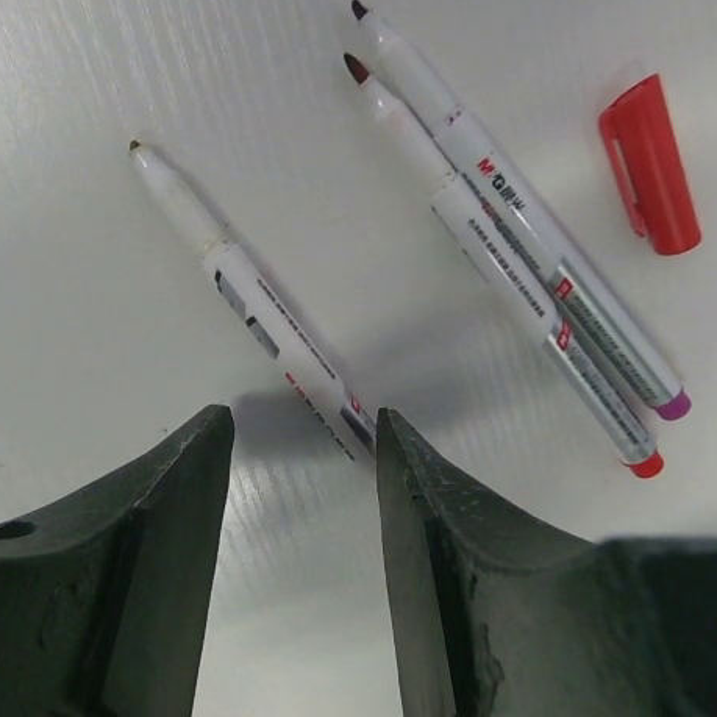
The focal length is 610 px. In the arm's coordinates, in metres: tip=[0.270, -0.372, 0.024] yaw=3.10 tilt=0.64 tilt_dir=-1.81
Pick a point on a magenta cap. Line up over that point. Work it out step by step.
Magenta cap: at (678, 405)
Spot straight below the gripper: (329, 414)
Offset right in the picture ≈ 0.092 m
Offset up in the picture ≈ 0.000 m
Picture right, in the arm's axes = (cos(yaw), sin(yaw)) = (cos(3.10), sin(3.10)) = (-0.999, 0.042)
Picture up, in the arm's axes = (-sin(yaw), cos(yaw)) = (-0.042, -0.999)
Move = offset right * picture right + offset up * picture up = 0.092 * (-0.999, 0.042) + 0.000 * (-0.042, -0.999) = (-0.092, 0.004) m
Target = tip + move = (0.270, -0.372) + (-0.092, 0.004) = (0.178, -0.368) m
Distance to move = sqrt((-0.092)^2 + 0.004^2) = 0.092 m
Lined up to begin with (within 0.02 m)? 0.092 >= 0.02, so no
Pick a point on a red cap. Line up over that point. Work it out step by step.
Red cap: at (636, 131)
Spot straight below the gripper: (329, 414)
Offset right in the picture ≈ 0.070 m
Offset up in the picture ≈ 0.068 m
Picture right, in the arm's axes = (cos(yaw), sin(yaw)) = (cos(3.10), sin(3.10)) = (-0.999, 0.042)
Picture up, in the arm's axes = (-sin(yaw), cos(yaw)) = (-0.042, -0.999)
Move = offset right * picture right + offset up * picture up = 0.070 * (-0.999, 0.042) + 0.068 * (-0.042, -0.999) = (-0.073, -0.065) m
Target = tip + move = (0.270, -0.372) + (-0.073, -0.065) = (0.197, -0.437) m
Distance to move = sqrt((-0.073)^2 + (-0.065)^2) = 0.098 m
Lined up to begin with (within 0.02 m)? 0.098 >= 0.02, so no
